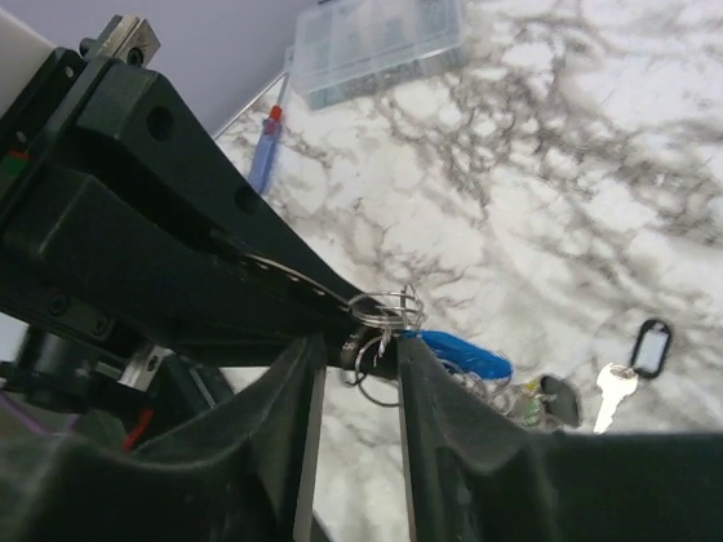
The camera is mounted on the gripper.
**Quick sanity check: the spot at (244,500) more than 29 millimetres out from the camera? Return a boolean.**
True

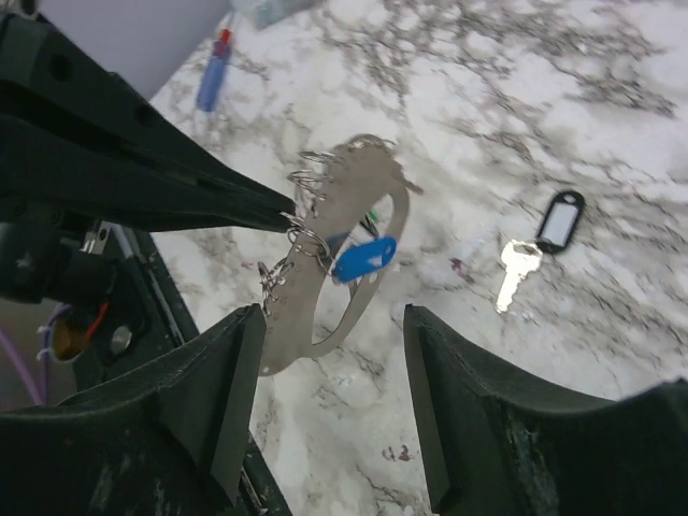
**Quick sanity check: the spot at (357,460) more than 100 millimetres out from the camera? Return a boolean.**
True

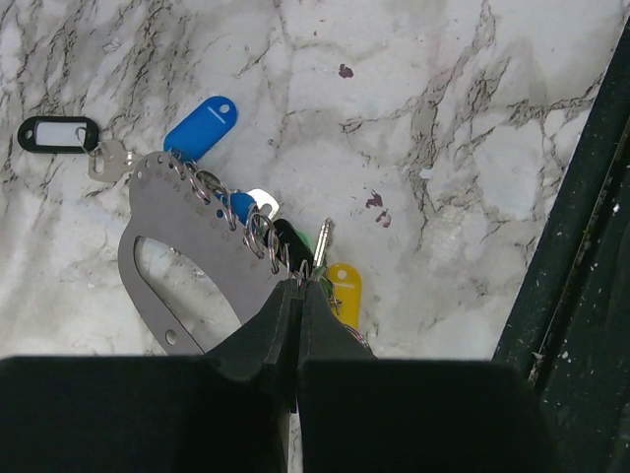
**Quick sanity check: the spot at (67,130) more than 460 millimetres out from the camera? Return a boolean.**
False

